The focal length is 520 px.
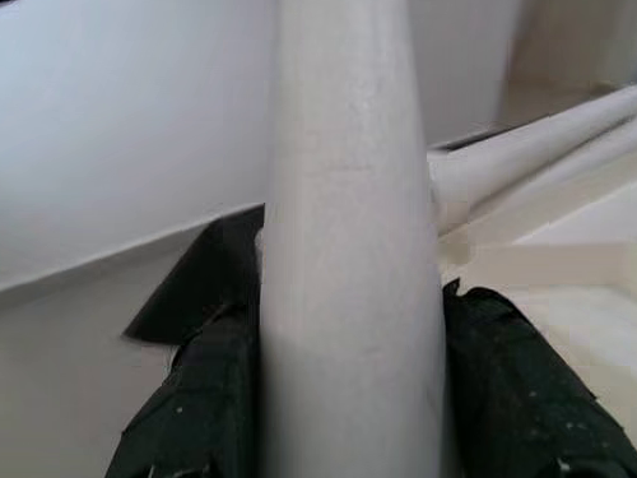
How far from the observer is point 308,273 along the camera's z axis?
79mm

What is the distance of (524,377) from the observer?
0.214 ft

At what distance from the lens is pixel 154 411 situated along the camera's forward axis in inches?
2.51

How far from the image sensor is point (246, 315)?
0.08 meters

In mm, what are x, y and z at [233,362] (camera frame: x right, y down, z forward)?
(-12, 17, 71)

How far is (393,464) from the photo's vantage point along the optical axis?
70 mm

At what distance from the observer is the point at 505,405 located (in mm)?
65

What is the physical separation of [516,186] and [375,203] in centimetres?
31.2

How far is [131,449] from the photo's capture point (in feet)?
0.20

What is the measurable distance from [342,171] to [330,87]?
16 millimetres

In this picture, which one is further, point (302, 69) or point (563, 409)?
point (302, 69)

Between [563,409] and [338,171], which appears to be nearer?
[563,409]

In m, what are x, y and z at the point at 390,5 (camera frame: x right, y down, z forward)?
(0.013, -0.044, 0.099)

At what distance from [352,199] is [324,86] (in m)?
0.02

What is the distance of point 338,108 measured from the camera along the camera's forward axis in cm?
8.8

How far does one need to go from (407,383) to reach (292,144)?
0.04 meters

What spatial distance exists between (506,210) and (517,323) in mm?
293

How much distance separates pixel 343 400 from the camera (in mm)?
71

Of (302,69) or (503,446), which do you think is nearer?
(503,446)

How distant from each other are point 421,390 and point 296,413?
0.060 ft

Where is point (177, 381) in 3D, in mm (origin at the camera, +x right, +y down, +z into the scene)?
(-19, 19, 68)
